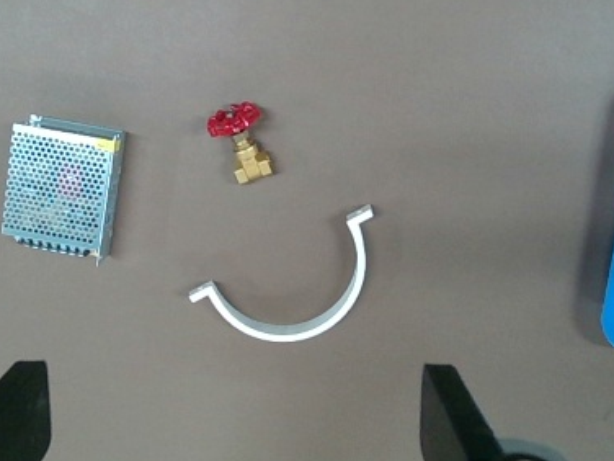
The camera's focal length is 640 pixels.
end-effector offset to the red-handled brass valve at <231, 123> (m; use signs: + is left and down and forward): 0.03, -0.06, 0.42
